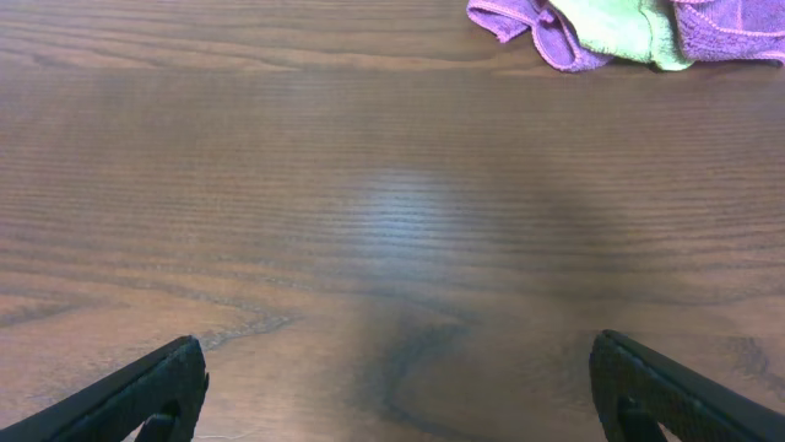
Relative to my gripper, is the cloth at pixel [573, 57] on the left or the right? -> right
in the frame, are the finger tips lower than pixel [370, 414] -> no
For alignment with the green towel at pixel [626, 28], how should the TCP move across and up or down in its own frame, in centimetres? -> 15 cm right; 8 cm up
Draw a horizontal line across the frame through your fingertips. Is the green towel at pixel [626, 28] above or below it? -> above
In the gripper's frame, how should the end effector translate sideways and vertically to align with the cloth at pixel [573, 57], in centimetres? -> 13 cm right; 6 cm up
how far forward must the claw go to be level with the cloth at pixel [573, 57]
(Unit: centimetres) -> 23 cm
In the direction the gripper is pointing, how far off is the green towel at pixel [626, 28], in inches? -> 8 in
